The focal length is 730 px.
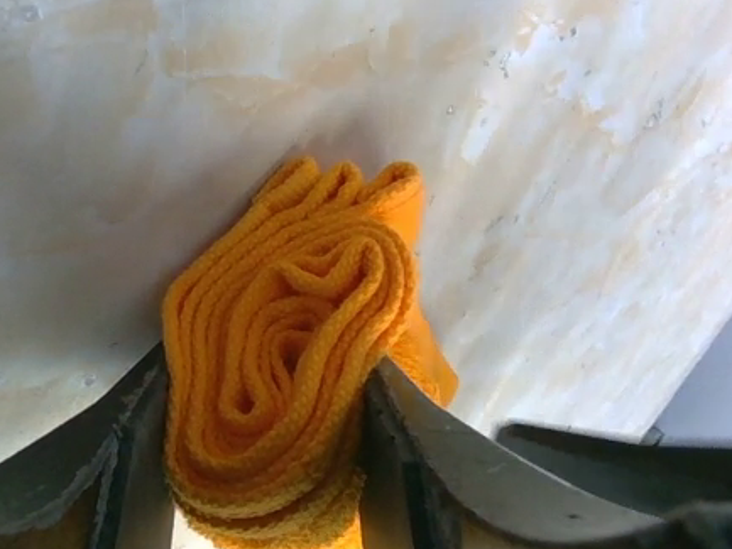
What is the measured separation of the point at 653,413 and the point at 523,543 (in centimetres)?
65.3

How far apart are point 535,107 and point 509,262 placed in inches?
2.48

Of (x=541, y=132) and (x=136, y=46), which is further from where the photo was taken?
(x=541, y=132)

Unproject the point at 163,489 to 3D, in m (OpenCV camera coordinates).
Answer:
(-0.030, 0.032, 0.106)

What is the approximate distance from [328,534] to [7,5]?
103 millimetres

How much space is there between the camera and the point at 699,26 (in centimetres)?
25.4

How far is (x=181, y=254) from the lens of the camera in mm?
135

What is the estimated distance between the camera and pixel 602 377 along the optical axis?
447 millimetres

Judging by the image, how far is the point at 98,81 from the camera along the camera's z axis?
0.102 meters

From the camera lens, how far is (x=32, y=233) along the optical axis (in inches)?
4.23

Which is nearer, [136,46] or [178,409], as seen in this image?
[136,46]

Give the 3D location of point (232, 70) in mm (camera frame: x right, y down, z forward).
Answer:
(-22, -34, 119)

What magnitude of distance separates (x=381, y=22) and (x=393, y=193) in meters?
0.033

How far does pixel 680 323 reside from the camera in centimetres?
52.0

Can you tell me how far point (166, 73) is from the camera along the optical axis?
110mm

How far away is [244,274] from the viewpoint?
13.6cm

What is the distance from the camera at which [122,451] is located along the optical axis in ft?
0.293

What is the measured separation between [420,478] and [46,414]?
8.0cm

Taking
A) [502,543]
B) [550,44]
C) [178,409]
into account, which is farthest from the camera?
[550,44]

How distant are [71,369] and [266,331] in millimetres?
37

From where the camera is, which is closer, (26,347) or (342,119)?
(26,347)

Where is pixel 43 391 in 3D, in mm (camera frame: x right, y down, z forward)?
(-59, 21, 127)

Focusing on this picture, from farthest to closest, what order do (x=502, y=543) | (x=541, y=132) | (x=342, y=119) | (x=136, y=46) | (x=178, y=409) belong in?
(x=541, y=132)
(x=342, y=119)
(x=178, y=409)
(x=136, y=46)
(x=502, y=543)
